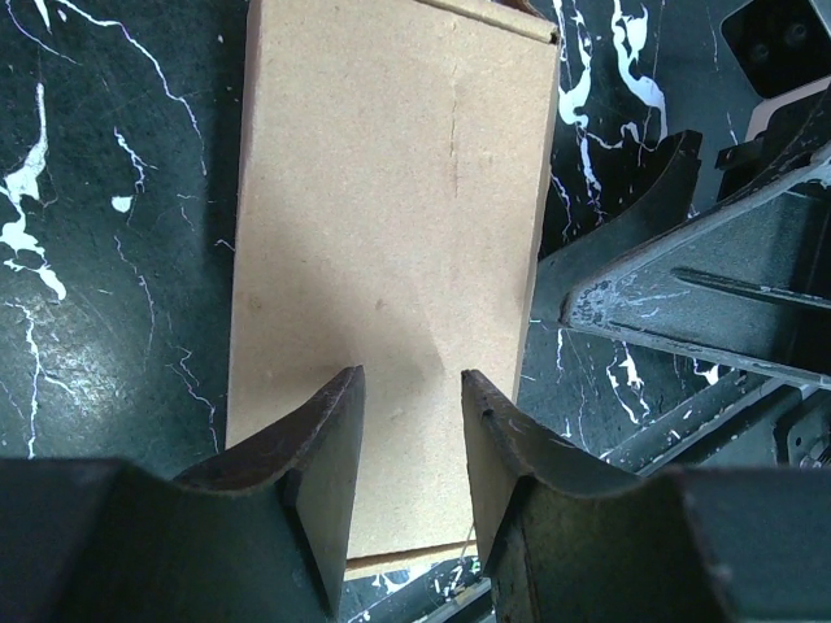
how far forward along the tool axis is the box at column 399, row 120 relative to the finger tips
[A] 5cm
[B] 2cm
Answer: [A] 5cm
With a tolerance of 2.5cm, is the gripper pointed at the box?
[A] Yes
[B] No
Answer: [B] No
